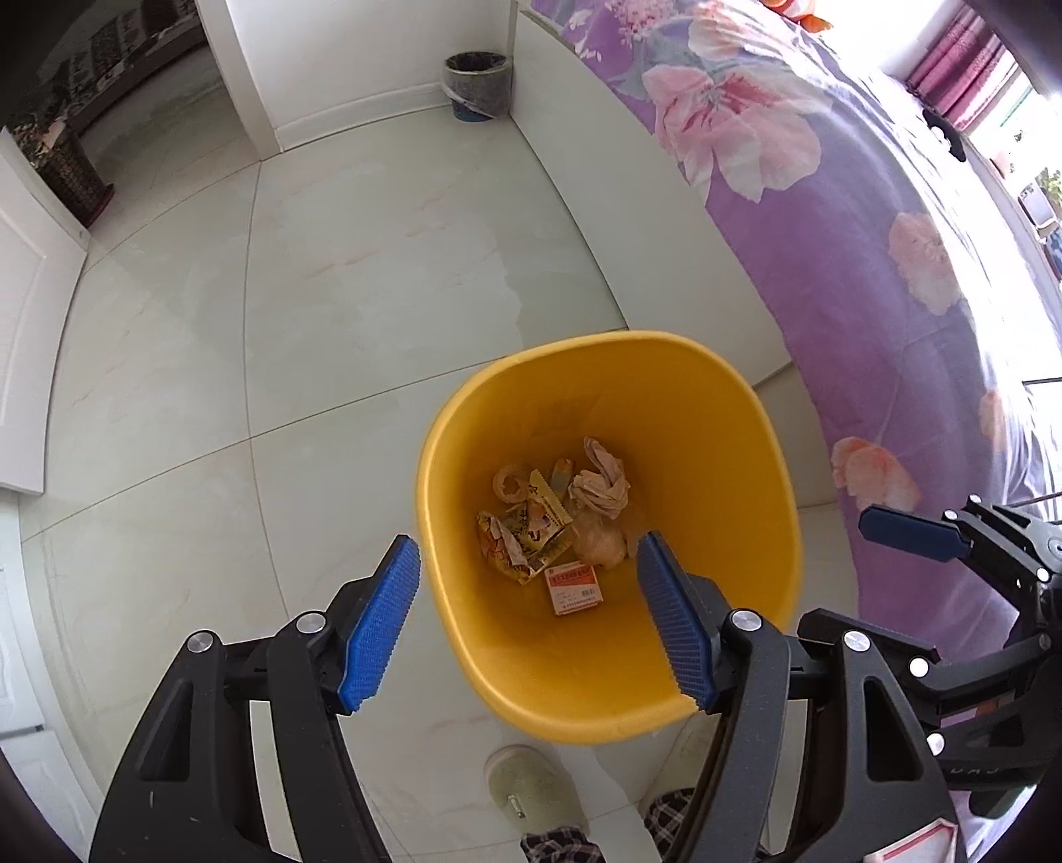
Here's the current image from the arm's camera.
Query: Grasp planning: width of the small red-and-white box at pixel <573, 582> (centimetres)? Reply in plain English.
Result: About 4.9 cm.
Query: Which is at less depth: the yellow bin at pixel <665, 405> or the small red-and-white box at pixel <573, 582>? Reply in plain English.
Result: It looks like the yellow bin is nearer.
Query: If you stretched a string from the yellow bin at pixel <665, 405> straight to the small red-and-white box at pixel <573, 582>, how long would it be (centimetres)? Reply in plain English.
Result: About 20.4 cm, straight-line.
